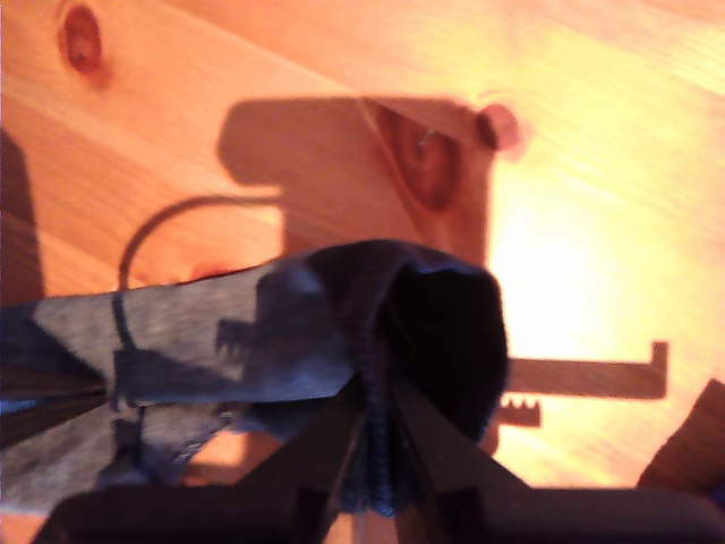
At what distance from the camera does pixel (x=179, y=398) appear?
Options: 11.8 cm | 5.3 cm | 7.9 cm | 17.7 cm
17.7 cm
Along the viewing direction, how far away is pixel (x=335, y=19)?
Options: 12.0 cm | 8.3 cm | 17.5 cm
17.5 cm
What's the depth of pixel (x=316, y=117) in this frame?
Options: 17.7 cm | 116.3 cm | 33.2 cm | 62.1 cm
17.7 cm
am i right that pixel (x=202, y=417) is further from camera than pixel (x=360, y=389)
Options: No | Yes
Yes
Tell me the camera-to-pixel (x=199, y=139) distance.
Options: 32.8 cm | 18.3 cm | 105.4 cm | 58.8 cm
18.3 cm
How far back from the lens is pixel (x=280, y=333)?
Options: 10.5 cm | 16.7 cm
16.7 cm
